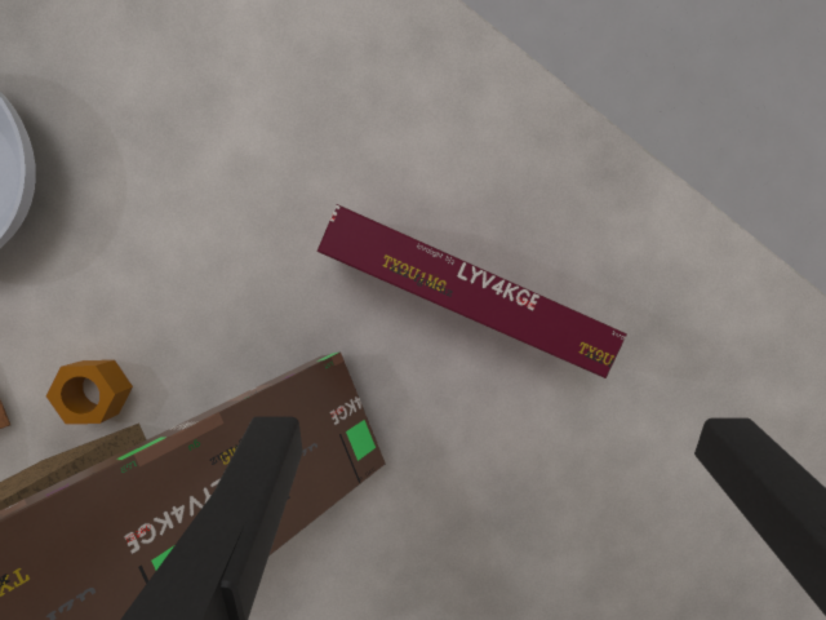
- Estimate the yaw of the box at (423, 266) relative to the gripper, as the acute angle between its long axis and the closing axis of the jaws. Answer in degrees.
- 24 deg
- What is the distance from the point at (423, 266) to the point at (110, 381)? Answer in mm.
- 148 mm
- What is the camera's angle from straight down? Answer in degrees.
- 5 deg
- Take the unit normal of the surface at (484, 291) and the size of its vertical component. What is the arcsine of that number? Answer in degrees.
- 90 deg
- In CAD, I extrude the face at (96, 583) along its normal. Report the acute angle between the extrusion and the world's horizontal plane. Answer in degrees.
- 46 deg
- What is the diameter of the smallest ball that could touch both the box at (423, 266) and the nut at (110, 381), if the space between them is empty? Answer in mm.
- 111 mm
